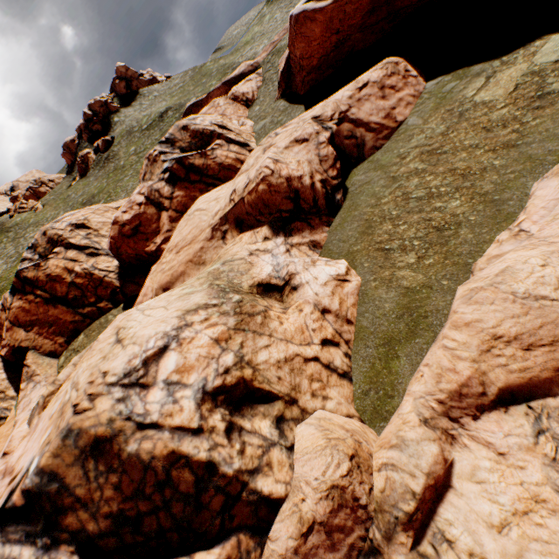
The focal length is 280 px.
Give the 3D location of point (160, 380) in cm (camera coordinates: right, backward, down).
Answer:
(-324, -759, 274)

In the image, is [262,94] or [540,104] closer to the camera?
[540,104]

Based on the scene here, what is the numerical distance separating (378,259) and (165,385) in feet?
30.9

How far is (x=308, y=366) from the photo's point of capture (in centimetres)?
962

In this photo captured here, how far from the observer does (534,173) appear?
1054 cm

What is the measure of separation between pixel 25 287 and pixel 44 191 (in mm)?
56529

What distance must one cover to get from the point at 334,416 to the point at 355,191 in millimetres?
11349

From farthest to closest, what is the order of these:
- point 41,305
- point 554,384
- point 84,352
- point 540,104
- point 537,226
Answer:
1. point 41,305
2. point 84,352
3. point 540,104
4. point 537,226
5. point 554,384

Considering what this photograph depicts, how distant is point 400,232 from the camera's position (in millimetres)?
12250

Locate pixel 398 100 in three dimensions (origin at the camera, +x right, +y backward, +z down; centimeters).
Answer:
(721, -1691, -1080)

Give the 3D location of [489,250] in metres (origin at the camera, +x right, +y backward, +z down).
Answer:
(7.40, -9.84, -1.03)

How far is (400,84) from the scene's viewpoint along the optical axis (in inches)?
678

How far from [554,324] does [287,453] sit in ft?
23.1

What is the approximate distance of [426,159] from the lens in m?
13.9

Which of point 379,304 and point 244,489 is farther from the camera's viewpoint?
point 379,304

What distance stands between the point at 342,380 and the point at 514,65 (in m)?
17.5

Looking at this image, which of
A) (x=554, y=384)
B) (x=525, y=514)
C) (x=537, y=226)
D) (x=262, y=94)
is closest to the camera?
(x=525, y=514)

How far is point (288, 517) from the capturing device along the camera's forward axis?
6465 mm

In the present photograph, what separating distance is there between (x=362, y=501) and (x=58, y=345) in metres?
27.5

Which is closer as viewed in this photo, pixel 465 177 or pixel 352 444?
pixel 352 444

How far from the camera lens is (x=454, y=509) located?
5.97 meters

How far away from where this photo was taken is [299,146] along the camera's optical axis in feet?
51.3

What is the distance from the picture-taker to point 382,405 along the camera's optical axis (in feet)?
30.2
